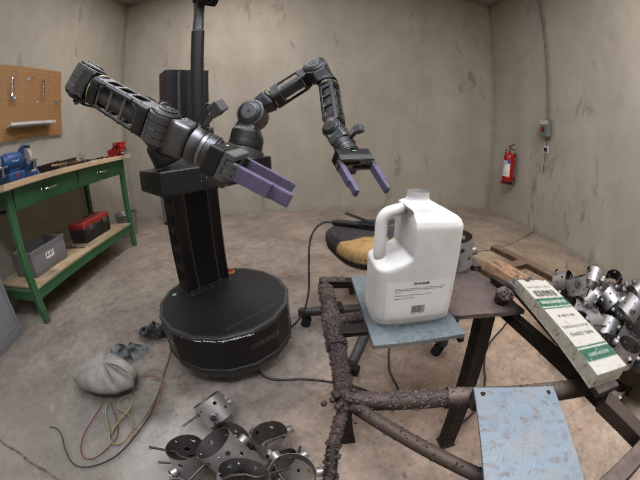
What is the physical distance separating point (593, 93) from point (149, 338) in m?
3.85

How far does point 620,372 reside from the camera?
0.26 m

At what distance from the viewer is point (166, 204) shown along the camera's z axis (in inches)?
43.37

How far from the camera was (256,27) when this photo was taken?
8.846 feet

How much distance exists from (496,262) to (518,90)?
2.42 meters

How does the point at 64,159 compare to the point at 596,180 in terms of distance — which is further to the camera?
the point at 64,159

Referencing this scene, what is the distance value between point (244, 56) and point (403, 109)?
1.98 metres

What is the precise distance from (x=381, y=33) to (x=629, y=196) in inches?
122.79

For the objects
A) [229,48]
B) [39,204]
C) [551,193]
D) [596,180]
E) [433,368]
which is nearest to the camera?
[433,368]

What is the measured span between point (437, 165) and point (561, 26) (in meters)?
2.37

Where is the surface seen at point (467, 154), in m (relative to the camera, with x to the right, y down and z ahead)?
(1.954, -1.133, 3.406)

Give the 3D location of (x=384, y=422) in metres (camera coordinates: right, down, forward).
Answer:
(0.093, 0.262, 0.355)

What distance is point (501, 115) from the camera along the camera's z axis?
10.061 ft

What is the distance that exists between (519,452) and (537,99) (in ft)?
11.65

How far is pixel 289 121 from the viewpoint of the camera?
10.297 feet

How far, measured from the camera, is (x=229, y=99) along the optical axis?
9.793 ft

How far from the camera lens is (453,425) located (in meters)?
0.70

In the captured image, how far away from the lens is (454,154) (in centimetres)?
339.8

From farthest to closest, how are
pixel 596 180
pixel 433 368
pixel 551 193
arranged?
1. pixel 551 193
2. pixel 596 180
3. pixel 433 368

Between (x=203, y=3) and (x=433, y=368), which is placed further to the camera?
(x=433, y=368)

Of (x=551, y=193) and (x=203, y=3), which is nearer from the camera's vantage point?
(x=203, y=3)

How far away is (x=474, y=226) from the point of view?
2.91 metres

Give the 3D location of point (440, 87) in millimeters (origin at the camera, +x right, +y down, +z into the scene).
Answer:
(1507, -1907, 3083)
